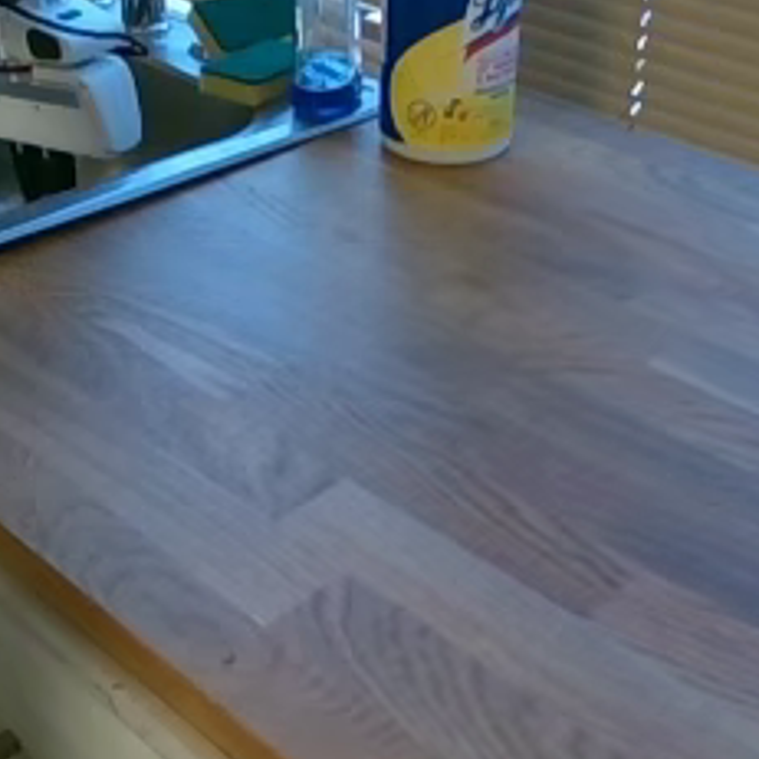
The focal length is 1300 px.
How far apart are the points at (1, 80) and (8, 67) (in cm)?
3.3
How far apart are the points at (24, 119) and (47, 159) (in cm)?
3.6
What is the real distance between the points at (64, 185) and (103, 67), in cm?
13.1
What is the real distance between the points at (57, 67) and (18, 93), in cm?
7.1
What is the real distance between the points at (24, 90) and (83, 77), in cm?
8.2
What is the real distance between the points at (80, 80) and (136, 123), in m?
0.06
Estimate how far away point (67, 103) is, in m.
1.00
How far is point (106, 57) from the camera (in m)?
0.99
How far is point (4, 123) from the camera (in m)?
1.05
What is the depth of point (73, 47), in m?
0.96
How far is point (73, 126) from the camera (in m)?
1.01
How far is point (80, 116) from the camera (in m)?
1.00
